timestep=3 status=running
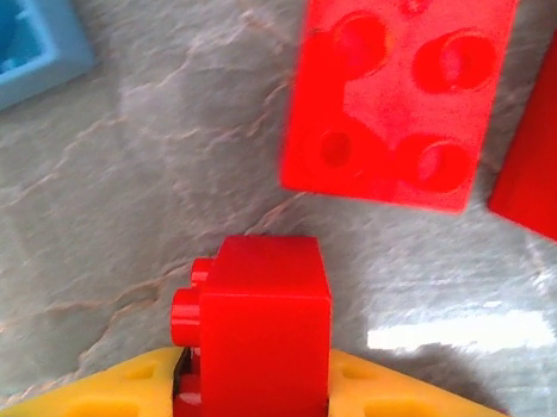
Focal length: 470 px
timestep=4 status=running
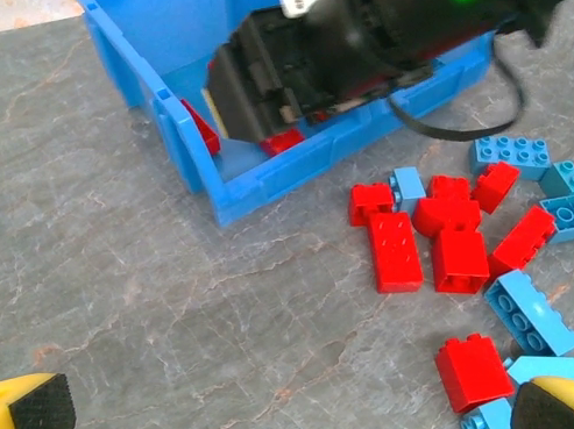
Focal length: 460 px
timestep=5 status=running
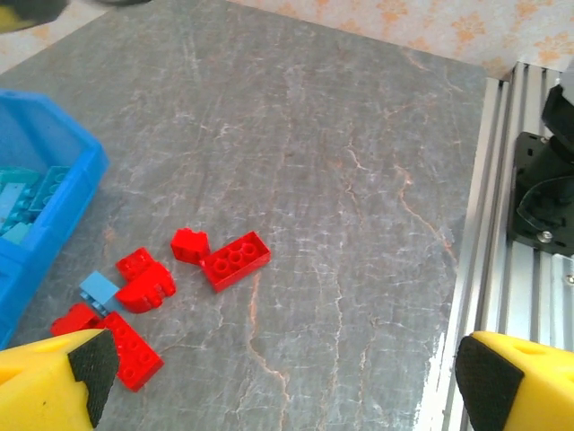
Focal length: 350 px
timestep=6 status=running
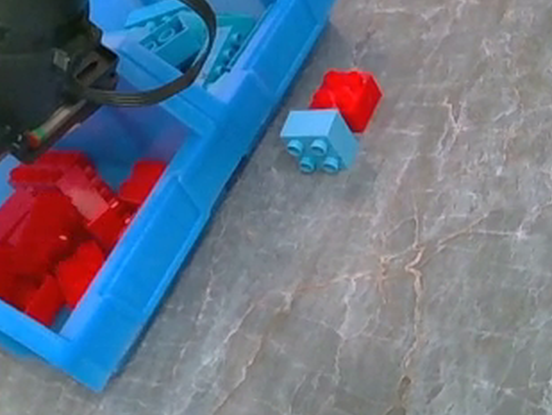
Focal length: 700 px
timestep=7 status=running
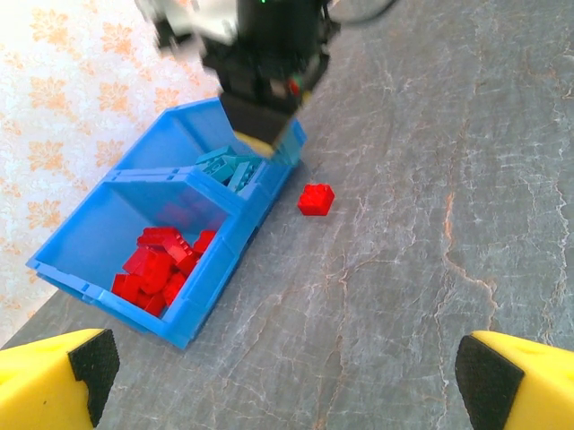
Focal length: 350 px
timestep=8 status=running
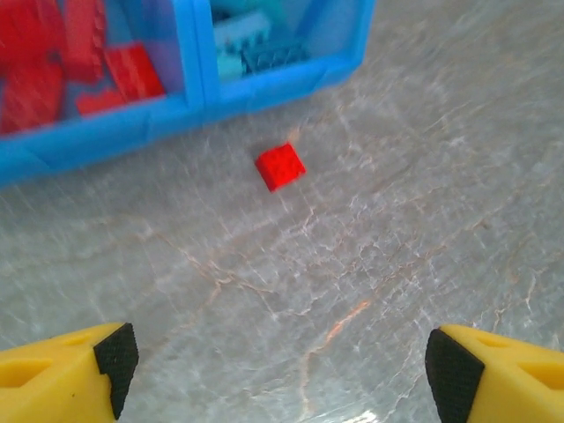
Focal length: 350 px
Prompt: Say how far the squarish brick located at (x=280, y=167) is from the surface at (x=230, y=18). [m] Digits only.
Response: 0.140

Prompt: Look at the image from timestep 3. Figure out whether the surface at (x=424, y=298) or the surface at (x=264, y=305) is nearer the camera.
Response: surface at (x=264, y=305)

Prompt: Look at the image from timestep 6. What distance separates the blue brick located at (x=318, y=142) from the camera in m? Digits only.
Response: 0.388

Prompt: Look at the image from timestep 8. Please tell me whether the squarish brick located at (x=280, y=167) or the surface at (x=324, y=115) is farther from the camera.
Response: surface at (x=324, y=115)

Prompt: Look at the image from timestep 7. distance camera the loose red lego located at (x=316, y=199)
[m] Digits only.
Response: 0.401

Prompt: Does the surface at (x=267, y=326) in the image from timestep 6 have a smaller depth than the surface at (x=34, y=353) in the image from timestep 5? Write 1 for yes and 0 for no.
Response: 0

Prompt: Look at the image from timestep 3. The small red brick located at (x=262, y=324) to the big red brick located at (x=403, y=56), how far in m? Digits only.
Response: 0.046

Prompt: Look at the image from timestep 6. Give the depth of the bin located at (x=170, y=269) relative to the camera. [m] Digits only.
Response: 0.387

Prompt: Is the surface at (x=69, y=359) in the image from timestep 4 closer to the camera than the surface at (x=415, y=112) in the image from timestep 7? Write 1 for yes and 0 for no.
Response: 1

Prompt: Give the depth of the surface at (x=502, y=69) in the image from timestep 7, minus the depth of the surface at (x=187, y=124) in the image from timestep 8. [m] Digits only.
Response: 0.159

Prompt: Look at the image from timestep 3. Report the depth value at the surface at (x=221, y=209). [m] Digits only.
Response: 0.098

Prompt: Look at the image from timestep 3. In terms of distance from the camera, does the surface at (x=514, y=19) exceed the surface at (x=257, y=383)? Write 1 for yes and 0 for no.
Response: 1

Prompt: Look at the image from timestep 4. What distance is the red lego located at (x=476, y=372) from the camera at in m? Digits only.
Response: 0.290

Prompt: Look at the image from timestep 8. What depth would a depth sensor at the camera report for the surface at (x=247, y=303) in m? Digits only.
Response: 0.278

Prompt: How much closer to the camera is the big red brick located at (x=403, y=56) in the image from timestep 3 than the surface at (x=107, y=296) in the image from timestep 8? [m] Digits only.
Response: 0.173

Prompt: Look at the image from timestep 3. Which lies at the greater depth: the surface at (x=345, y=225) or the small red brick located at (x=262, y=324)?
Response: surface at (x=345, y=225)

